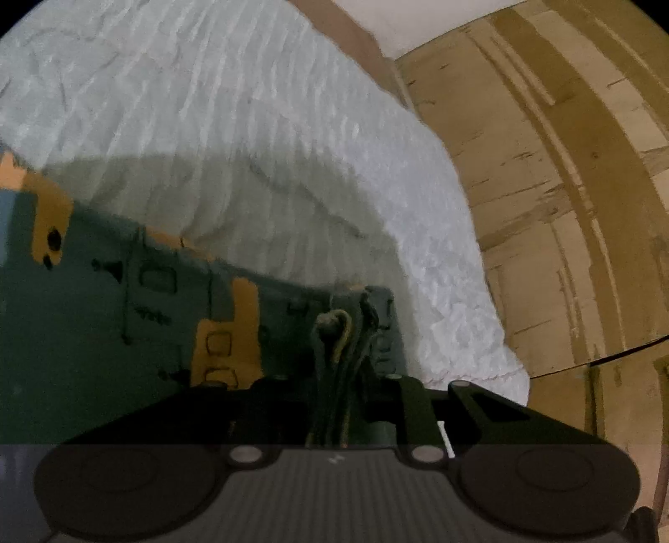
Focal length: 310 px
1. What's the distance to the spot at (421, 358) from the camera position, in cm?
28.2 centimeters
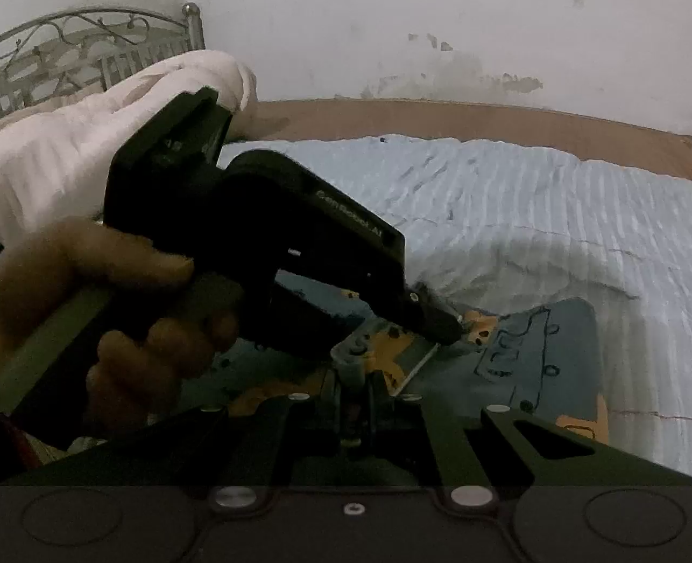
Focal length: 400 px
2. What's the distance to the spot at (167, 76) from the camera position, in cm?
84.8 centimeters
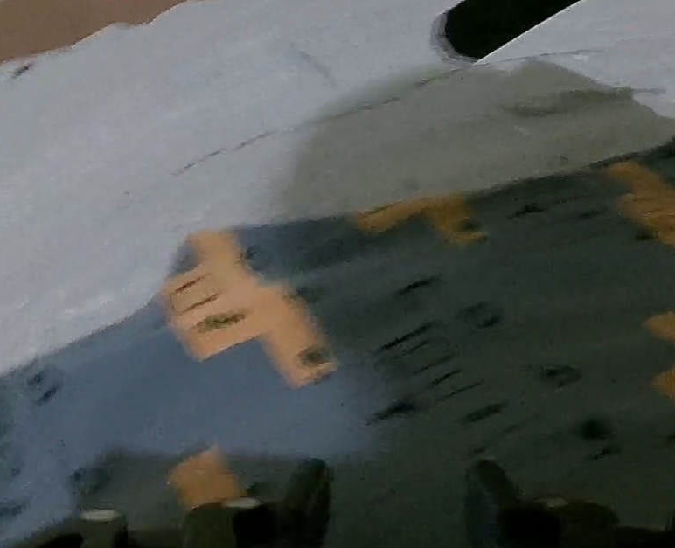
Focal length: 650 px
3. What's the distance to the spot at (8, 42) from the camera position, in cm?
83.5 centimeters
